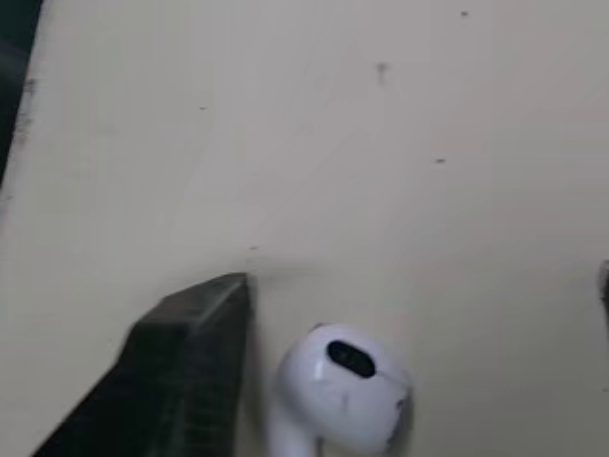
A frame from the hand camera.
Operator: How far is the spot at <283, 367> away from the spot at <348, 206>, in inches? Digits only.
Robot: 0.9
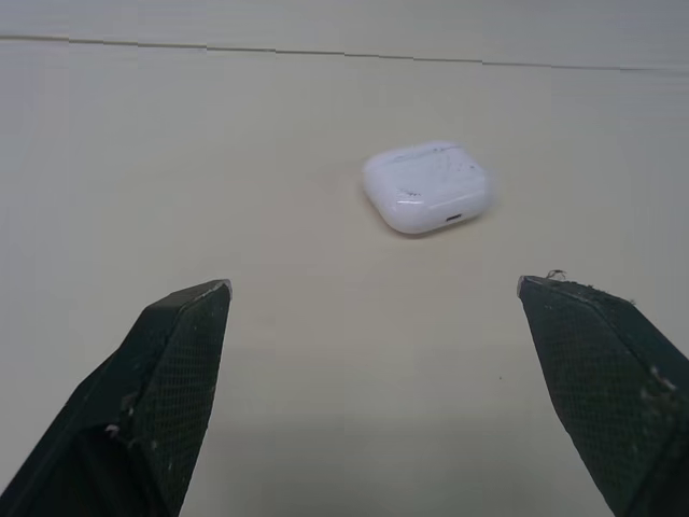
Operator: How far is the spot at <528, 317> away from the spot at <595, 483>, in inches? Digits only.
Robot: 1.4
